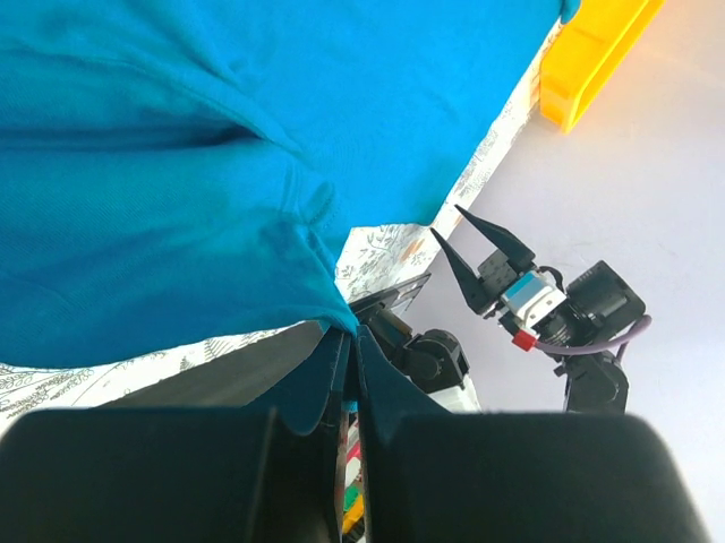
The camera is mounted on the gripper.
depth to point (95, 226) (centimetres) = 13
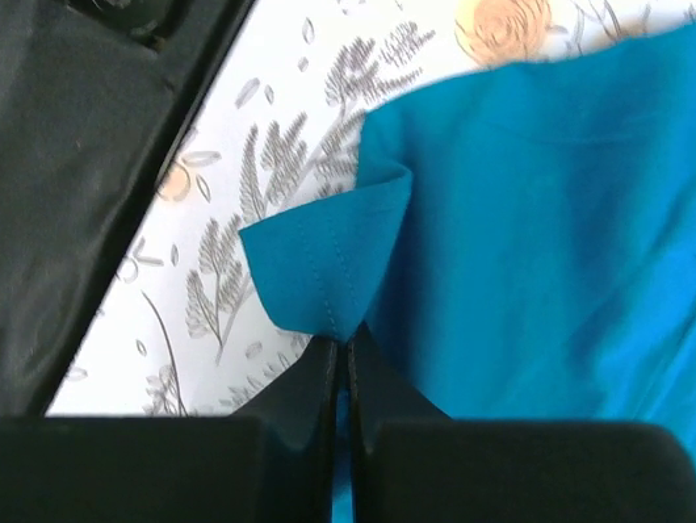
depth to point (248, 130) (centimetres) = 15
